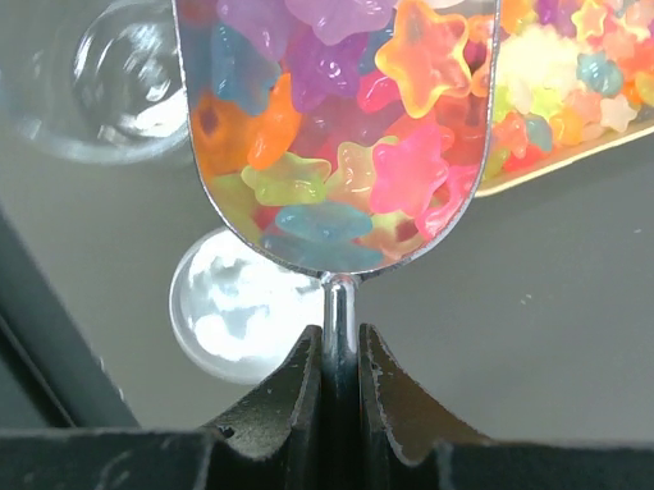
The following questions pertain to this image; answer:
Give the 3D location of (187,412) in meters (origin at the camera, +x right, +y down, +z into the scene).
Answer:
(-0.080, 0.097, 0.289)

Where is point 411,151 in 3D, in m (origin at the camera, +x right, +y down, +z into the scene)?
(0.019, -0.021, 0.111)

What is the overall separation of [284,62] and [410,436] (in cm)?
7.8

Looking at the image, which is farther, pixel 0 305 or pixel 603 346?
pixel 603 346

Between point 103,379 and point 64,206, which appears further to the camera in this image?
point 103,379

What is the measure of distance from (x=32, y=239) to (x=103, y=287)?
0.137 ft

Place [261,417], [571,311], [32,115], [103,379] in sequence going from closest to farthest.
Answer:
[261,417] → [32,115] → [103,379] → [571,311]

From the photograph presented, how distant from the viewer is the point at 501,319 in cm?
30.6

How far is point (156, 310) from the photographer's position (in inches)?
11.02

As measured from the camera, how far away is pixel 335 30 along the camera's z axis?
0.346 feet

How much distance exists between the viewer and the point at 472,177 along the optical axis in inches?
4.46

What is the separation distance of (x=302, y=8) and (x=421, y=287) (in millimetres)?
215

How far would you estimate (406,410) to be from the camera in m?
0.086

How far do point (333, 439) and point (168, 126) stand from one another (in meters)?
0.209

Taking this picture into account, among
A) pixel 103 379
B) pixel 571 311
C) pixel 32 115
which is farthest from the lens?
pixel 571 311

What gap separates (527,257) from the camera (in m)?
0.303

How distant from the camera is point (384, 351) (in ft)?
0.399

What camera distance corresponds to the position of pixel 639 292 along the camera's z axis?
1.036 ft

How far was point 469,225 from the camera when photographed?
11.64 inches

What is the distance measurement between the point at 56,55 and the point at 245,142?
20.0 cm

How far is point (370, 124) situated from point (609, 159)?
255mm

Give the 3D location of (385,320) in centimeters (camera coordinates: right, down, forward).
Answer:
(3.5, 4.5, 29.7)

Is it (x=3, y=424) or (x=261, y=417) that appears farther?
(x=3, y=424)
